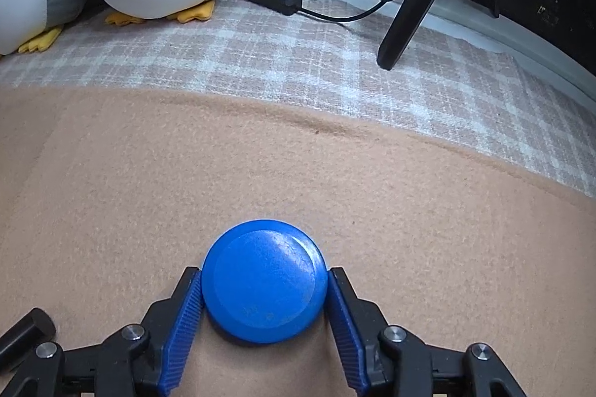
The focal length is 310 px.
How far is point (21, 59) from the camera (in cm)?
21.8
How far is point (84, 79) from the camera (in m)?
0.19
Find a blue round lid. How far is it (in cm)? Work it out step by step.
Position in the image: (262, 275)
Edges: (201, 281), (326, 281)
Span in pixels = 326 - 201 = 125 px
Physical span ≈ 4.7 cm
Distance from the camera = focal length × physical span / span in pixels = 310 × 4.7 / 125 = 11.7 cm
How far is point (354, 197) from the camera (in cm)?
14.4
